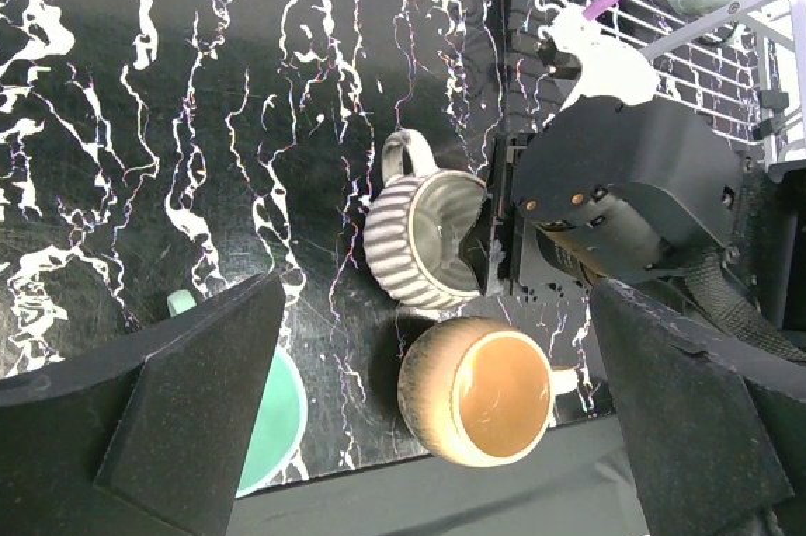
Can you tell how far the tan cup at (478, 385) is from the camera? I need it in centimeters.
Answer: 40.7 cm
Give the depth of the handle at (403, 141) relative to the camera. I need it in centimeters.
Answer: 37.4 cm
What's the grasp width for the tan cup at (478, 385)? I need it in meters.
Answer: 0.107 m
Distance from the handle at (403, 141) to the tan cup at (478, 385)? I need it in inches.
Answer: 7.4 in
